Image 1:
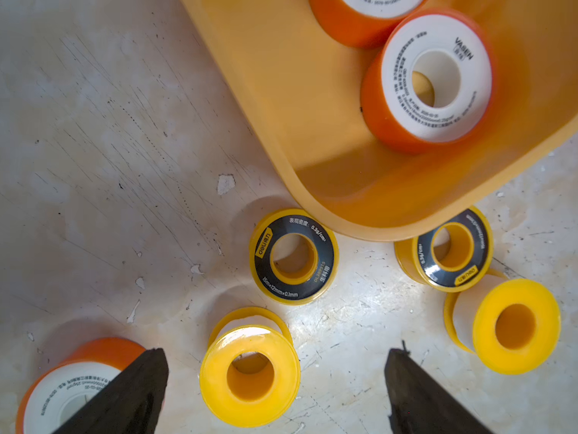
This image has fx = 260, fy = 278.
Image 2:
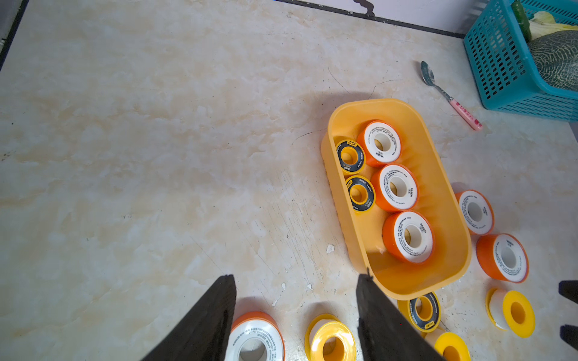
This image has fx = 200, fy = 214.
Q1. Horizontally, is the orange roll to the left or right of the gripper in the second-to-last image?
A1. Left

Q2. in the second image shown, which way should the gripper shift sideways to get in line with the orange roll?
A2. Right

